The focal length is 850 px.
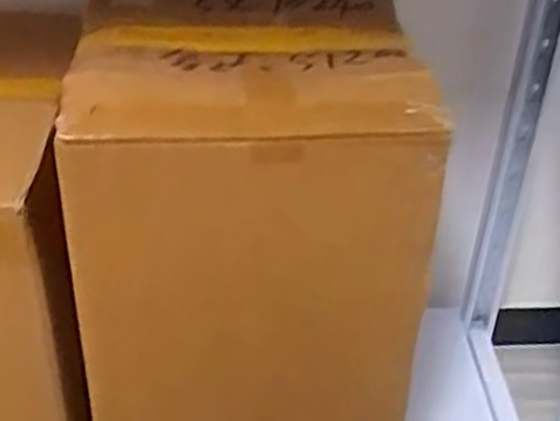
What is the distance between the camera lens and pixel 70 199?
680 mm

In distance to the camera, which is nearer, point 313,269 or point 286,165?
point 286,165

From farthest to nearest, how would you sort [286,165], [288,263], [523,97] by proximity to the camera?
[523,97] → [288,263] → [286,165]

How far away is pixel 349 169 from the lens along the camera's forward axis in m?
0.675

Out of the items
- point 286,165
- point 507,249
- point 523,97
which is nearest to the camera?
point 286,165

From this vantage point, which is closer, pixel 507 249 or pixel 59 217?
pixel 59 217

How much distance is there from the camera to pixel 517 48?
3.423ft

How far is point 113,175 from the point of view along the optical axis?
667mm

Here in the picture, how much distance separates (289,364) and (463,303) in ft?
1.917

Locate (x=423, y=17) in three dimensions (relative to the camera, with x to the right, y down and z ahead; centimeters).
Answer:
(14.5, -19.5, 86.3)

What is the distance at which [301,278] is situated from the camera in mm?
748

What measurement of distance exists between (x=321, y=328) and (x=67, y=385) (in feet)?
0.791

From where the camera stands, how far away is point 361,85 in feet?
2.265

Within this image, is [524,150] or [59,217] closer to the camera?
[59,217]

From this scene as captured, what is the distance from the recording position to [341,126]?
0.664 m

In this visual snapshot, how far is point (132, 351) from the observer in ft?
2.583

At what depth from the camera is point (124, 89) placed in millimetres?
688

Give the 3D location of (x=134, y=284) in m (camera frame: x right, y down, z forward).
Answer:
(-0.126, 0.064, 0.744)

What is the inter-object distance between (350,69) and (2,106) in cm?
32.7

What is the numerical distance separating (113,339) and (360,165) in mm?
282

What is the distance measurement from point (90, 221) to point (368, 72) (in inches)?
10.34

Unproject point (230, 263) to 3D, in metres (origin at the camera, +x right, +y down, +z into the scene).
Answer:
(-0.043, 0.046, 0.736)

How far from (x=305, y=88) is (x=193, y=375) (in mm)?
305
